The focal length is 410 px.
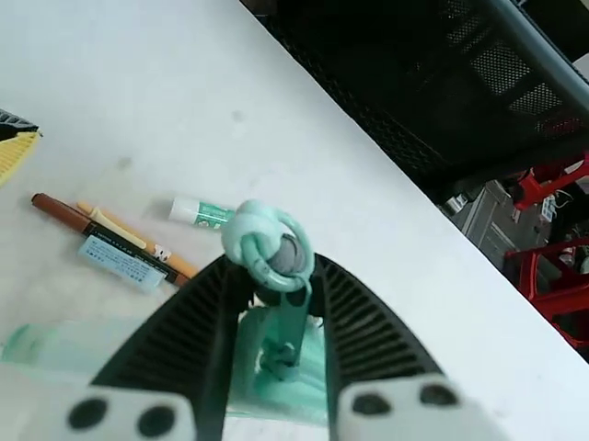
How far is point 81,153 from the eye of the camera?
13.62 inches

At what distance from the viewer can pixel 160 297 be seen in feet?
1.061

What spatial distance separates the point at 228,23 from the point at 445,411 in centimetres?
50.3

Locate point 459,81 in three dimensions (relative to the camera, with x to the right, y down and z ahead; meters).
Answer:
(0.205, -0.184, 0.548)

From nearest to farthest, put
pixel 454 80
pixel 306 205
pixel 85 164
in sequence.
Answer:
1. pixel 85 164
2. pixel 306 205
3. pixel 454 80

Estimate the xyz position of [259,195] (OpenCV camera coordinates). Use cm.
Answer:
(-4.4, -2.5, 41.0)

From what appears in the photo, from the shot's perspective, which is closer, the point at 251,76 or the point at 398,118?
the point at 251,76

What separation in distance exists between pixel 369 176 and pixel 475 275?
177 mm

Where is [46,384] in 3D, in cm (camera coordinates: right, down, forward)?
(-16.8, 10.7, 27.0)

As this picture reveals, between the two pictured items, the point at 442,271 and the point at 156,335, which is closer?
the point at 156,335

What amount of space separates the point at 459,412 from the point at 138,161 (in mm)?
350

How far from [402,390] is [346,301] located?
0.035 m

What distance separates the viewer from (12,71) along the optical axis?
0.348m

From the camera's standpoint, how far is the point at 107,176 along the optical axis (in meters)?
0.348

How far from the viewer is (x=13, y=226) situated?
30.1 centimetres

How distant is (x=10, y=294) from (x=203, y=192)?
0.165 m

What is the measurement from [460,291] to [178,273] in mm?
322

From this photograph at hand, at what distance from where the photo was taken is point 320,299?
0.122 m

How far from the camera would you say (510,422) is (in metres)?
0.437

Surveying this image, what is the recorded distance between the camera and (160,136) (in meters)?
0.386

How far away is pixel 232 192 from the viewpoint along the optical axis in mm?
396

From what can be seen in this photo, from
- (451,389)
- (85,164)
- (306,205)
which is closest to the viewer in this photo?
(451,389)

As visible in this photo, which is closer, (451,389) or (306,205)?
(451,389)
